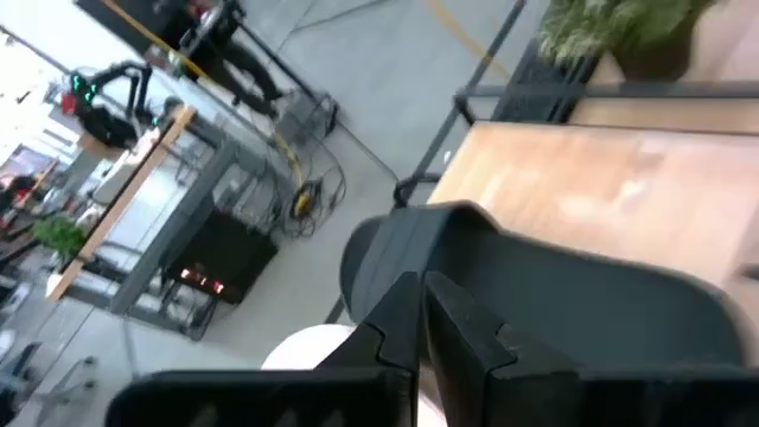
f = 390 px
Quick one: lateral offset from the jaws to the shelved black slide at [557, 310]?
right 7.4 cm

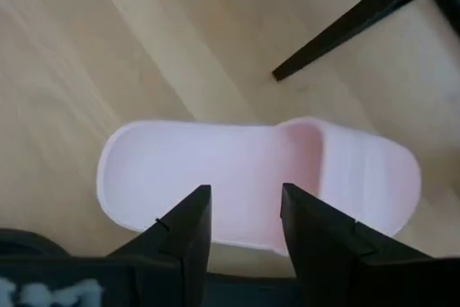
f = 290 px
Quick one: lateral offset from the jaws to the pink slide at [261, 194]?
right 2.5 cm

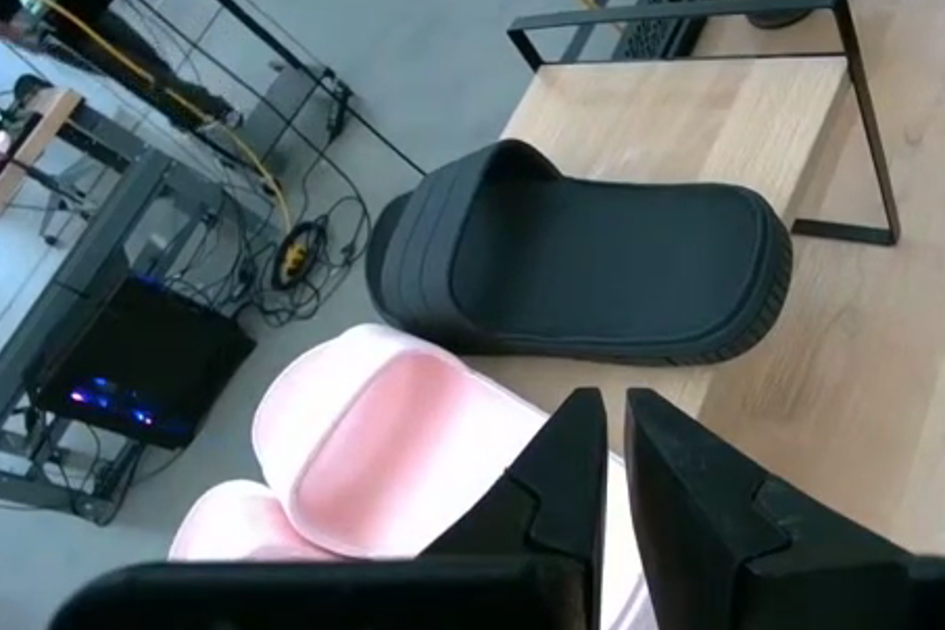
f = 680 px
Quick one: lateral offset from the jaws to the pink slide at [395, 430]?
left 7.5 cm

